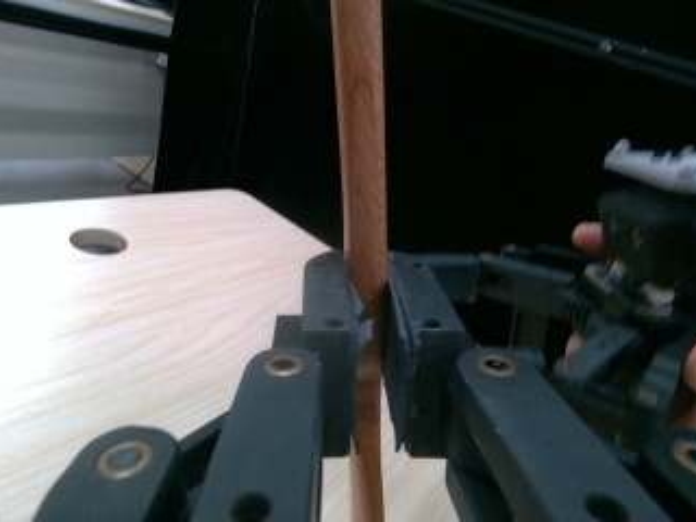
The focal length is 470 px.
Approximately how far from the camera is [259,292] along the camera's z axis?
1.417ft

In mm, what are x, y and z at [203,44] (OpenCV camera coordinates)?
(-377, -564, 1197)

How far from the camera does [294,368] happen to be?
7.0 centimetres

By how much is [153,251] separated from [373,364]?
0.384 meters

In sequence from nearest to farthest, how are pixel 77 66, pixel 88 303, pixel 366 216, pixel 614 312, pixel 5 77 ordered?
pixel 366 216 < pixel 614 312 < pixel 88 303 < pixel 5 77 < pixel 77 66

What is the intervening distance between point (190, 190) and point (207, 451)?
1460 millimetres

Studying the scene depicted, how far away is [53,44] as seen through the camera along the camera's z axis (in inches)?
49.23

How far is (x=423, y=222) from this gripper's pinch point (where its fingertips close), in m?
1.136

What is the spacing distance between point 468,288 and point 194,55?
1.184 m

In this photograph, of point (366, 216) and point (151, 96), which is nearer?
point (366, 216)

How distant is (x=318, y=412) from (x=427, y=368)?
24 mm

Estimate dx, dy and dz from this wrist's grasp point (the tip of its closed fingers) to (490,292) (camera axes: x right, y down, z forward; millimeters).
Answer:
(68, 9, 128)

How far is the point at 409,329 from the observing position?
0.082 meters

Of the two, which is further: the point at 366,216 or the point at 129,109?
the point at 129,109

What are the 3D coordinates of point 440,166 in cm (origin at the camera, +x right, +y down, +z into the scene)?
(22.5, -23.2, 117.2)

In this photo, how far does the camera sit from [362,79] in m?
0.085

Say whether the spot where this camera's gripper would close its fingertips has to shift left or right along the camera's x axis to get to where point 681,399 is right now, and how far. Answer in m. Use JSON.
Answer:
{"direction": "right", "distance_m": 0.119}

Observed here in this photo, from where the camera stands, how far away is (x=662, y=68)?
0.899m

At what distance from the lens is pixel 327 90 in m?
1.308

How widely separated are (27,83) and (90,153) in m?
0.294

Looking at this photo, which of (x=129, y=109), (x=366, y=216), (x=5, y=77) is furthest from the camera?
(x=129, y=109)

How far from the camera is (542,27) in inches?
38.58

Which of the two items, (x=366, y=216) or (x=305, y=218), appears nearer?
(x=366, y=216)

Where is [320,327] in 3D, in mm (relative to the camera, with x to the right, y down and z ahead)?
(-5, 11, 79)

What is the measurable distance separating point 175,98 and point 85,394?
112.0cm

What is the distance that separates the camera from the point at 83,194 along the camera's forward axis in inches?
65.70

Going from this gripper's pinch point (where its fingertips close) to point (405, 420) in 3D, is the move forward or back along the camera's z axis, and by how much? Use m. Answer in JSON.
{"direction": "back", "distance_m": 0.031}
